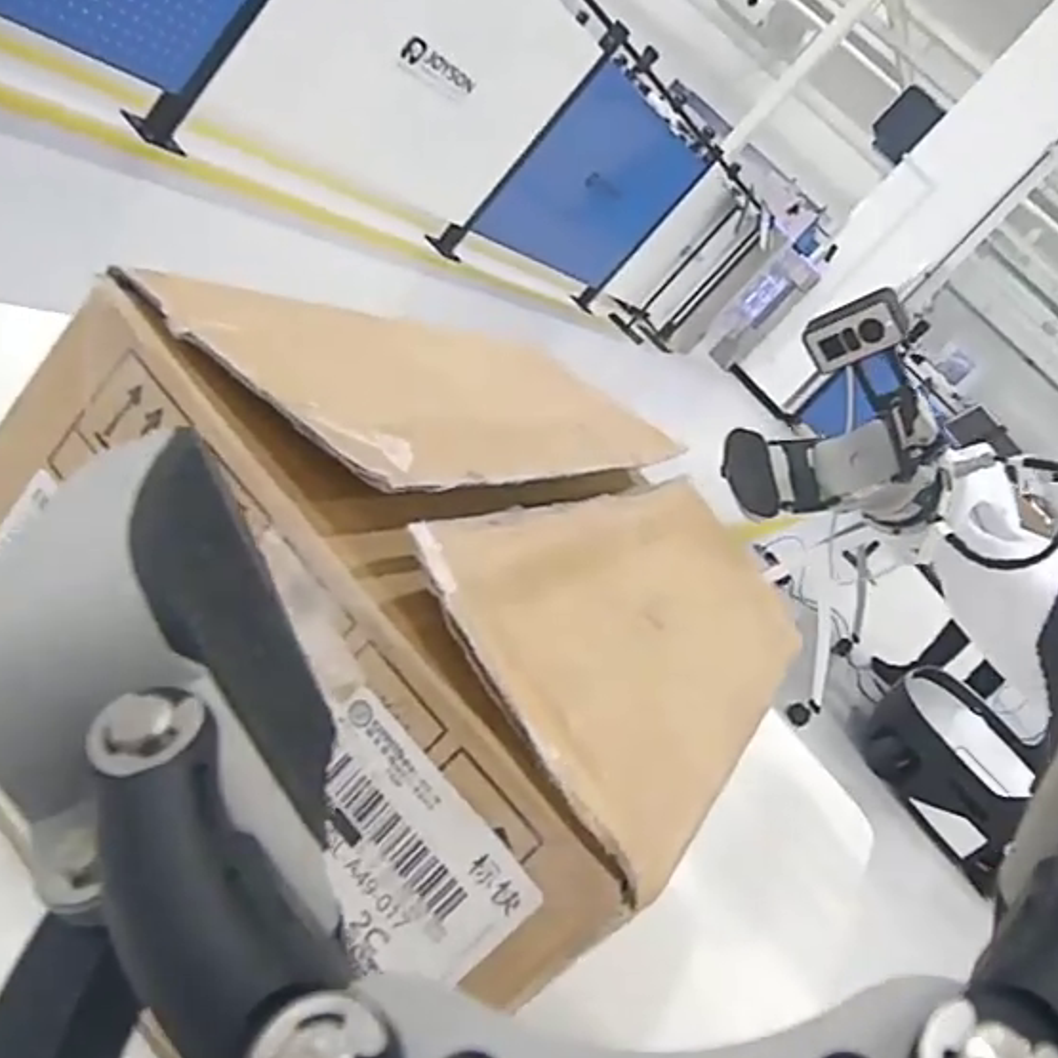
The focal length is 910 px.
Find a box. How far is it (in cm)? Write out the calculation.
Pixel: (549, 656)
Edge pixels: (31, 380), (701, 822)
Size in pixels = √((701 - 31)² + (822 - 380)²) = 803 px
Physical size ≈ 24.6 cm
Distance = focal length · physical size / size in pixels = 910 · 24.6 / 803 = 27.9 cm
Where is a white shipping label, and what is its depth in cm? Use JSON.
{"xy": [431, 887], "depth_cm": 24.4}
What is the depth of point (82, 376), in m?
0.267
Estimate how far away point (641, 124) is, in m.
3.925
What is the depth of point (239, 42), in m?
2.404
